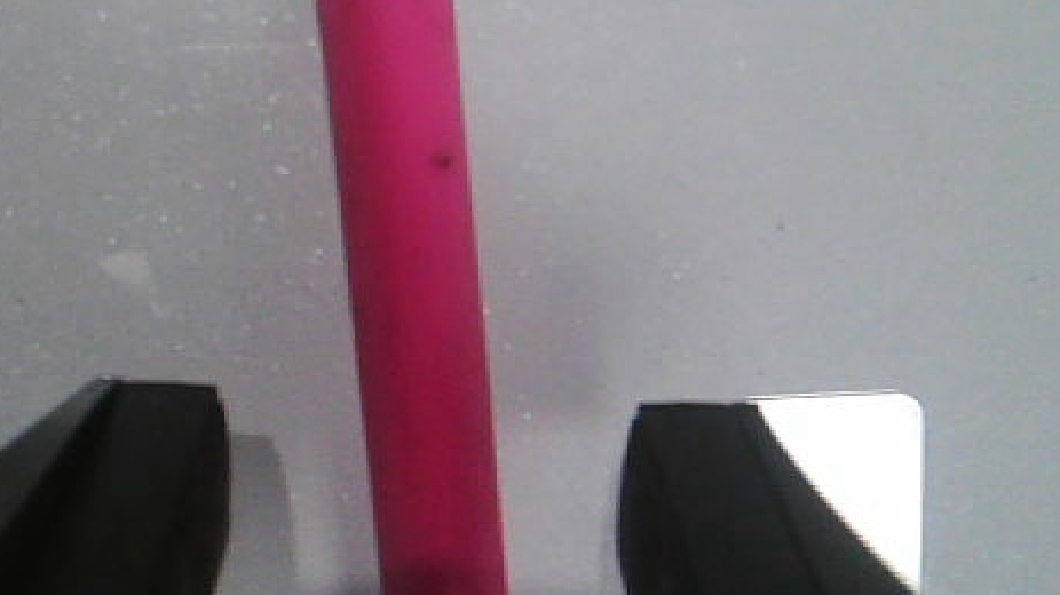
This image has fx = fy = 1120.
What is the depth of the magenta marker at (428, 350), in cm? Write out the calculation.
True size ≈ 1.4 cm
Edge pixels: (359, 357), (484, 345)
Size in the image = sqrt((484 - 359)^2 + (357 - 345)^2) = 126 px
Distance from the camera = focal length * true size / size in the image = 1120 * 1.4 / 126 = 12.4 cm
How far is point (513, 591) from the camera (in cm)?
14.5
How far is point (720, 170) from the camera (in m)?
0.14
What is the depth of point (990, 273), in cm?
14.5
